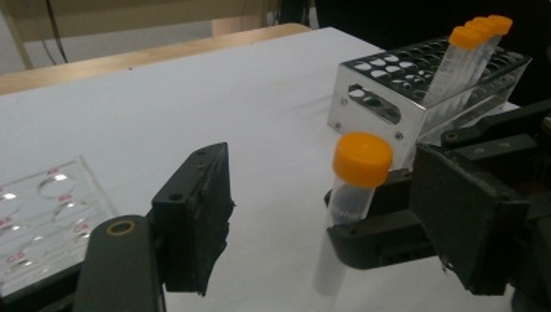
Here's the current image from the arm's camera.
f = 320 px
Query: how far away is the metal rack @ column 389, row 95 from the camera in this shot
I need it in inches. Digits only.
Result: 11.3
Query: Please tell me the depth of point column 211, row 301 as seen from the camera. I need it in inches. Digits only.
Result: 7.9
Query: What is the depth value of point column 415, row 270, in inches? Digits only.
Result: 8.9
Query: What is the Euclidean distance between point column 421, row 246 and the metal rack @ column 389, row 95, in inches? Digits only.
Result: 7.7
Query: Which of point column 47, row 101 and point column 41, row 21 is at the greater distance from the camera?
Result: point column 41, row 21
